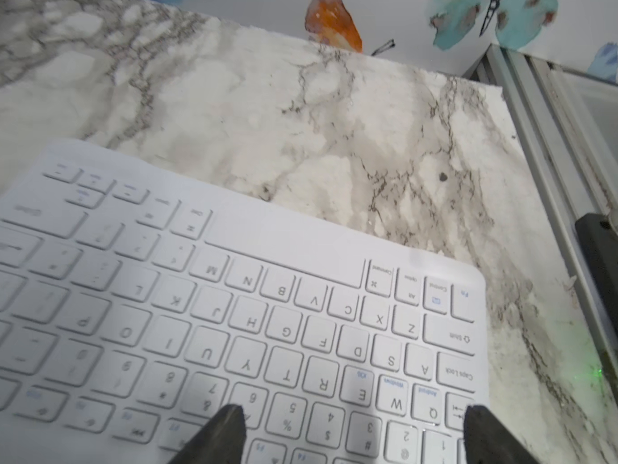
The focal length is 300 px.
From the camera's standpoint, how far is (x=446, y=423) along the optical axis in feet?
0.430

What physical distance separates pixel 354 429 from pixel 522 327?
0.115m

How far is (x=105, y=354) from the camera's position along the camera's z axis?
13.5 centimetres

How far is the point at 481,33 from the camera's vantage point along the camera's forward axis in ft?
1.015

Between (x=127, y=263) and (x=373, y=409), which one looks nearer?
(x=373, y=409)

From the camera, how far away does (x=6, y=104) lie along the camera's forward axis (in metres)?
0.197

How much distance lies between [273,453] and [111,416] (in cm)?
6.4

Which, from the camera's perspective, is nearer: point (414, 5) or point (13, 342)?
point (13, 342)

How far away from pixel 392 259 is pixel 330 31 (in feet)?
0.853

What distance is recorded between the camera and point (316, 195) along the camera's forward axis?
0.624ft

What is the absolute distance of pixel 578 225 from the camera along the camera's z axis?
19.9 centimetres

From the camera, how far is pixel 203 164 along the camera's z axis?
0.192 meters

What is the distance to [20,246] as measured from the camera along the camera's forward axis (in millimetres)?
157

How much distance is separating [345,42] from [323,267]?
267 mm

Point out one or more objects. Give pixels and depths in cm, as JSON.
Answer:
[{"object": "white keyboard", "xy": [196, 325], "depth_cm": 14.4}]

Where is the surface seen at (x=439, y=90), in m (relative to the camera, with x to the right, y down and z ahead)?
(0.122, -0.121, 0.267)

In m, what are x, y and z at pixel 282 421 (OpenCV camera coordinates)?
(-0.010, 0.076, 0.128)

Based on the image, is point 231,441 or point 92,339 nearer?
point 231,441
